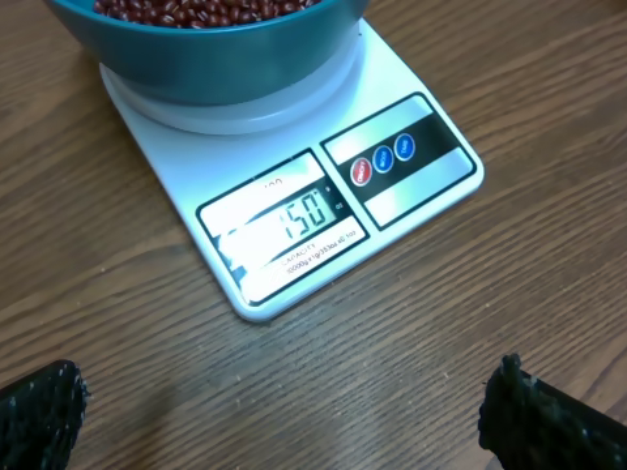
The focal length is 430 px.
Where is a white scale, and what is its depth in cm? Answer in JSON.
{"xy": [308, 171], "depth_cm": 21.5}
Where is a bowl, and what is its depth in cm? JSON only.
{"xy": [216, 65], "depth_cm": 15.9}
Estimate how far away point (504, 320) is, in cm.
21.1
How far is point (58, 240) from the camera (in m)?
0.22
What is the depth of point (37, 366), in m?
0.20
